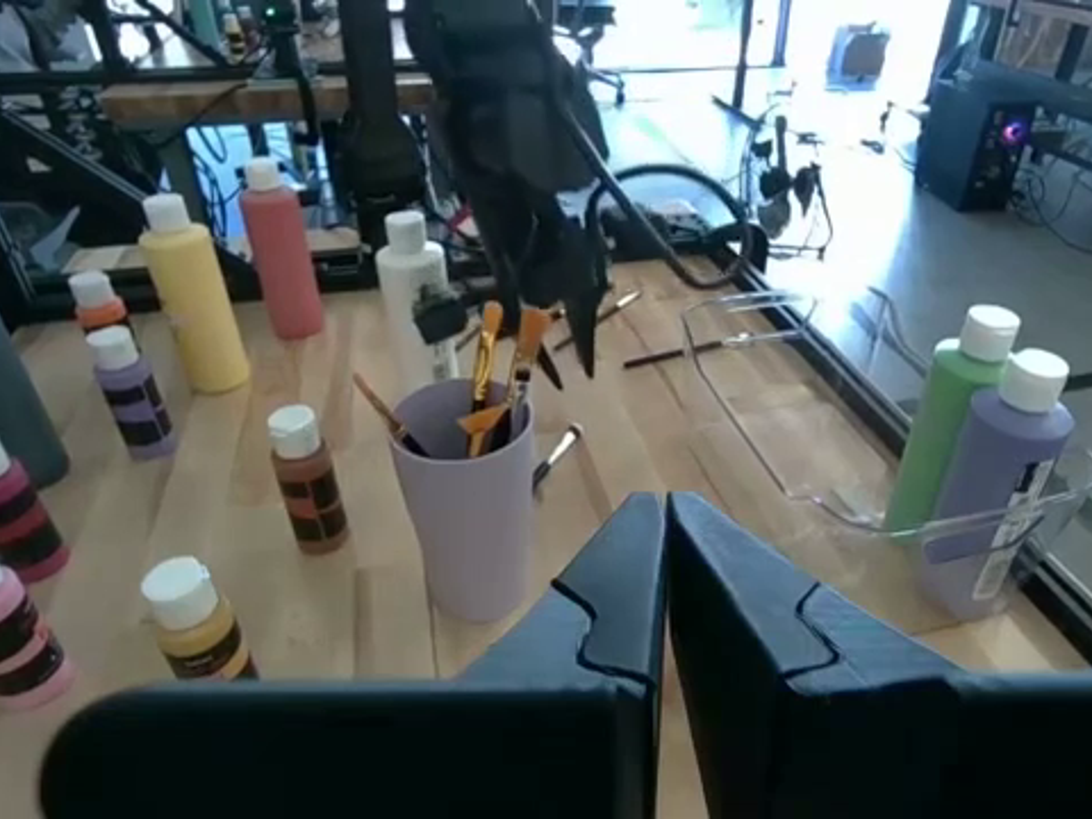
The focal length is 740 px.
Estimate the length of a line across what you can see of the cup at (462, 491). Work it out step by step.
Real size ≈ 14.0 cm
Edges: (462, 381), (462, 617)
Size in pixels = 617 − 381 = 236 px
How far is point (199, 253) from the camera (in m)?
0.563
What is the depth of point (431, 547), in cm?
41.1
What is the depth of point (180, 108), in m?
1.503
